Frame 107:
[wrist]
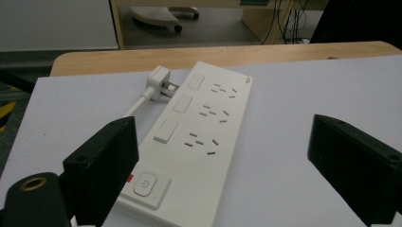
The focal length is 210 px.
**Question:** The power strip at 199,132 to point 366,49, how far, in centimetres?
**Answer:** The vector from the power strip at 199,132 to point 366,49 has a length of 54.0 cm.

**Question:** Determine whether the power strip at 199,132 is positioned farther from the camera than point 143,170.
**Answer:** yes

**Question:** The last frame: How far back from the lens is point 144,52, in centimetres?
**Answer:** Seen from the camera, point 144,52 lies at a depth of 38.0 cm.

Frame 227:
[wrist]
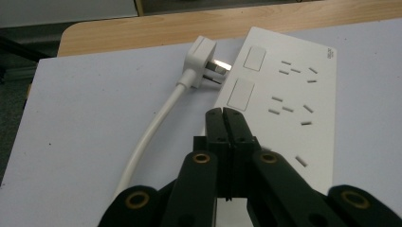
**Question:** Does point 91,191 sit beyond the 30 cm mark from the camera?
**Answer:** no

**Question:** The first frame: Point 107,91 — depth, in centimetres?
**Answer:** Seen from the camera, point 107,91 lies at a depth of 27.0 cm.

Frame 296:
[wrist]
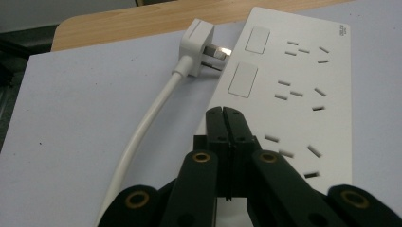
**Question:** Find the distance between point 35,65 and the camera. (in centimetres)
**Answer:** Measured from the camera, point 35,65 is 18.6 cm away.

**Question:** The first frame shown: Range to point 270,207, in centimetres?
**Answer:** The depth of point 270,207 is 19.5 cm.

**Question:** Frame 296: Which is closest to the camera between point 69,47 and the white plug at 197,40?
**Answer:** From the camera's viewpoint, the closer of point 69,47 and the white plug at 197,40 is the white plug at 197,40.

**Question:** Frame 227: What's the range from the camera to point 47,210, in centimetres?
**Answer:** The depth of point 47,210 is 13.0 cm.

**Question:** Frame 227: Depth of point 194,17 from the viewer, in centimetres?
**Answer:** The distance between the lens and point 194,17 is 29.4 cm.

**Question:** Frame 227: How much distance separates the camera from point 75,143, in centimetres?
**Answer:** Seen from the camera, point 75,143 lies at a depth of 15.6 cm.

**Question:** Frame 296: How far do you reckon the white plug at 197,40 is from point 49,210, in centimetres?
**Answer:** The vector from the white plug at 197,40 to point 49,210 has a length of 14.5 cm.

